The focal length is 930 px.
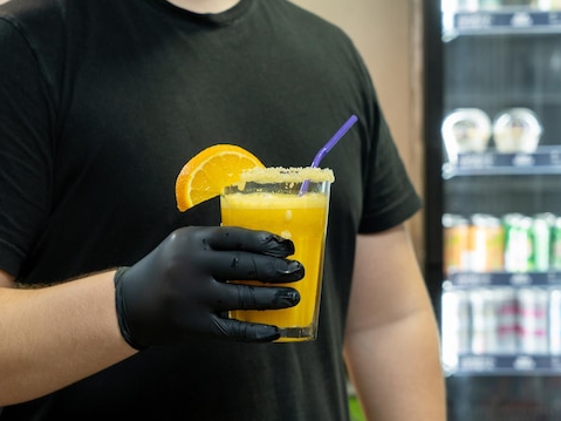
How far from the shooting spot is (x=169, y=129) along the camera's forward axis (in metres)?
1.37

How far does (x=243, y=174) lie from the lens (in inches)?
42.4

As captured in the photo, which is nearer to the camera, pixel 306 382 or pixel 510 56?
pixel 306 382

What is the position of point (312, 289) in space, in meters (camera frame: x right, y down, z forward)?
(0.04, 0.09, 1.12)

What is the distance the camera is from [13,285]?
4.25 ft

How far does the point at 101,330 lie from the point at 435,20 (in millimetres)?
2126

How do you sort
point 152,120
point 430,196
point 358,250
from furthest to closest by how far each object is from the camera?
point 430,196, point 358,250, point 152,120

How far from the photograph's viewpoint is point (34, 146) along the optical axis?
50.3 inches

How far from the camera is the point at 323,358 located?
1517 millimetres

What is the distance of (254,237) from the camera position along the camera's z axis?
1.03 m

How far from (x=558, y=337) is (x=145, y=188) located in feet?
7.71

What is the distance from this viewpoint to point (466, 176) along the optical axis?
11.3 ft

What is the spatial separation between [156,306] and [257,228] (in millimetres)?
147

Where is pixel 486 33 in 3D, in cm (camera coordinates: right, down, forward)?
(72, -62, 328)

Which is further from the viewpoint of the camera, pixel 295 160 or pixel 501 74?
pixel 501 74

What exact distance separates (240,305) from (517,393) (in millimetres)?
2660

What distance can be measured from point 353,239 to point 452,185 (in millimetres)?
1935

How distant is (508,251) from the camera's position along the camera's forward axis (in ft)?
10.8

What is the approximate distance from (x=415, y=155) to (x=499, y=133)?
0.33 metres

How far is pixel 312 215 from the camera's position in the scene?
110cm

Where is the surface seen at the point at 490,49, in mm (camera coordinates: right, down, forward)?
(768, -588, 3439)

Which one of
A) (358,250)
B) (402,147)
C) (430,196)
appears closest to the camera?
(358,250)

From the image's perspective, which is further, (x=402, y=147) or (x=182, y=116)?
(x=402, y=147)
